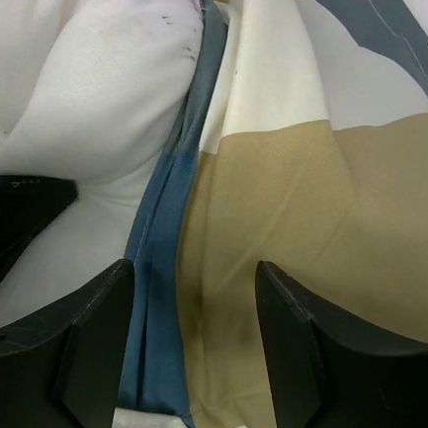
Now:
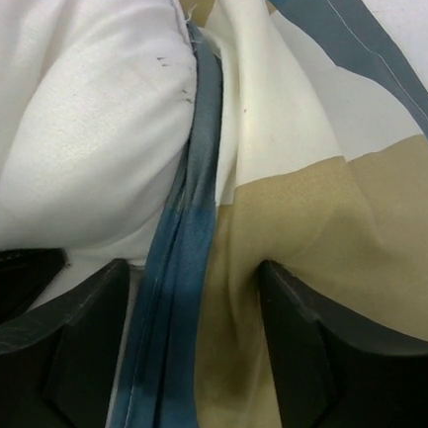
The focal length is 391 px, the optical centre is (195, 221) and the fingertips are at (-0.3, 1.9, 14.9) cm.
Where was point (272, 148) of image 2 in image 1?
[256, 107]
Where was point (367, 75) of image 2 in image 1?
[389, 56]
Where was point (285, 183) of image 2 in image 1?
[264, 139]
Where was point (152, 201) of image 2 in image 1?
[151, 144]
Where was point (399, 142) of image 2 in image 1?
[403, 119]
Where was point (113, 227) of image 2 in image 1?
[116, 165]
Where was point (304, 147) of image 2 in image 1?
[289, 110]
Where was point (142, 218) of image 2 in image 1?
[142, 159]
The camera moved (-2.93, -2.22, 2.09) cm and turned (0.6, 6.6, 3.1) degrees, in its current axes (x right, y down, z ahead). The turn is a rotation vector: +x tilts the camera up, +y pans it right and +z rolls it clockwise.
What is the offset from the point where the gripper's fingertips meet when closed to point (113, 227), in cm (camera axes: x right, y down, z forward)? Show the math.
In image 1: (116, 165)
Lens distortion: small
Without the rotation = (116, 165) rotated by (-0.6, -6.6, -3.1) degrees = (65, 173)
Shift in y = 173 - 227 = -54 px
Pixels from centre = 173 - 221 = -48 px
Depth = (focal length * move down - pixels from centre * move ahead) / shift = (391 * (-2.22) - (-48) * 2.09) / (-54) = (-868.02 - (-100.32)) / (-54) = -767.7 / (-54) = 14.2 cm
Right of the camera = (x - centre x) * depth / focal length = (113 - 195) * 14.2 / 391 = -3.0 cm
Down from the camera = (y - centre y) * depth / focal length = (227 - 221) * 14.2 / 391 = 0.2 cm
Offset = (right, down, depth) - fingertips = (-3.0, 0.2, 14.2) - (-0.3, 1.9, 14.9) = (-2.7, -1.7, -0.7) cm
If I closed now, would that point be between the fingertips? maybe
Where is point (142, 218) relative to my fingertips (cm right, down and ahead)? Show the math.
In image 1: (142, 159)
Lens distortion: small
Without the rotation = (142, 159) rotated by (-0.6, -6.6, -3.1) degrees = (92, 166)
Shift in y = 166 - 218 = -52 px
Pixels from centre = 166 - 221 = -55 px
Depth = (focal length * move down - pixels from centre * move ahead) / shift = (391 * (-2.22) - (-55) * 2.09) / (-52) = (-868.02 - (-114.95)) / (-52) = -753.07 / (-52) = 14.5 cm
Right of the camera = (x - centre x) * depth / focal length = (142 - 195) * 14.5 / 391 = -2.0 cm
Down from the camera = (y - centre y) * depth / focal length = (218 - 221) * 14.5 / 391 = -0.1 cm
Offset = (right, down, depth) - fingertips = (-2.0, -0.1, 14.5) - (-0.3, 1.9, 14.9) = (-1.7, -2.0, -0.4) cm
If I closed now, would that point be between the fingertips? maybe
